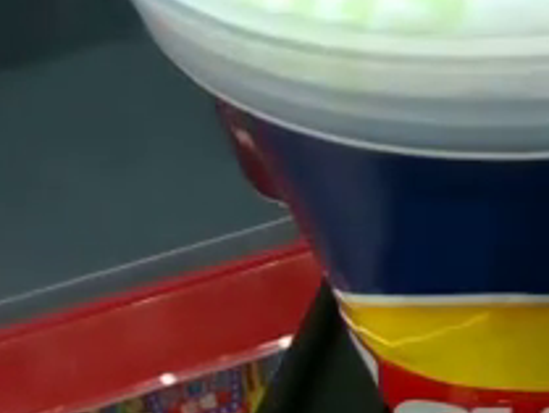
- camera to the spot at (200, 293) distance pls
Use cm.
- Roughly 32.2 cm.
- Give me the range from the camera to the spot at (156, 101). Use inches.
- Roughly 15.5 in.
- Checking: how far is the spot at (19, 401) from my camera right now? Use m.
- Roughly 0.334 m.
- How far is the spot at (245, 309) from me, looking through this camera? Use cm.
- Roughly 32.6 cm.
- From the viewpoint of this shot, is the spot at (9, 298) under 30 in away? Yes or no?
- Yes.
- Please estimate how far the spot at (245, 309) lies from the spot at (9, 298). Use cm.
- Roughly 8.2 cm.
